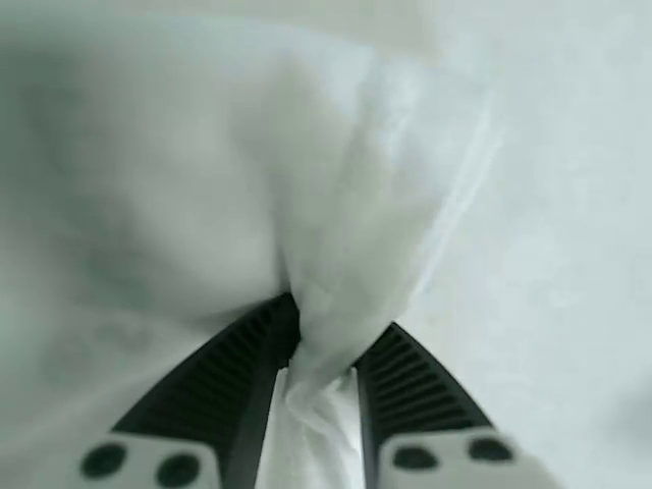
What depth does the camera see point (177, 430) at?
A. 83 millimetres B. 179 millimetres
A. 83 millimetres
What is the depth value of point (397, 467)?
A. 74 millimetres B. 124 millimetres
A. 74 millimetres
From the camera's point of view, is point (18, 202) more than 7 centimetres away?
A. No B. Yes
B. Yes
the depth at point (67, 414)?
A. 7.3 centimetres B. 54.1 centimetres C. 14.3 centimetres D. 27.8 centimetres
C. 14.3 centimetres
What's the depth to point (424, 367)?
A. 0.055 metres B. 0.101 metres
B. 0.101 metres
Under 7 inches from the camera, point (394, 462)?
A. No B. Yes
B. Yes
